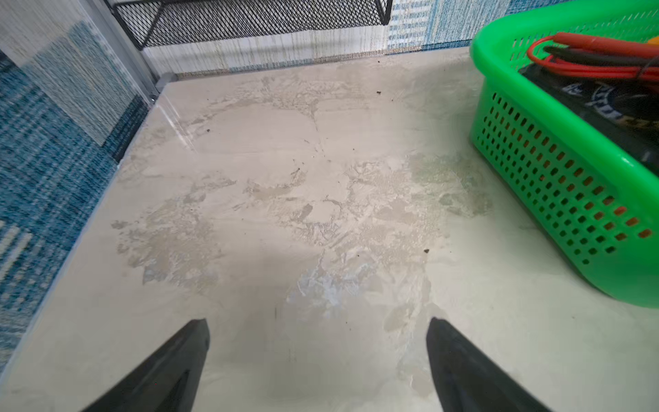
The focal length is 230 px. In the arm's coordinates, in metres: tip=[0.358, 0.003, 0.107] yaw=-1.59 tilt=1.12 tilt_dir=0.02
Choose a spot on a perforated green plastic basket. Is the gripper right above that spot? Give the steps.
Perforated green plastic basket: at (589, 192)
Where the gripper would land: (327, 354)
Gap right in the picture ≈ 0.173 m
Gap up in the picture ≈ 0.076 m
Picture right, in the arm's axes = (cos(yaw), sin(yaw)) = (cos(-1.59), sin(-1.59)) = (-0.019, -1.000)
Picture up, in the arm's axes = (-sin(yaw), cos(yaw)) = (1.000, -0.019)
Move = gap right × picture right + gap up × picture up = 0.173 × (-0.019, -1.000) + 0.076 × (1.000, -0.019) = (0.073, -0.174) m
Target = tip + move = (0.358, 0.003) + (0.073, -0.174) = (0.431, -0.171) m
Length of the move = √(0.073² + (-0.174)²) = 0.189 m
Lined up (within 0.02 m)? 0.189 ≥ 0.02, so no
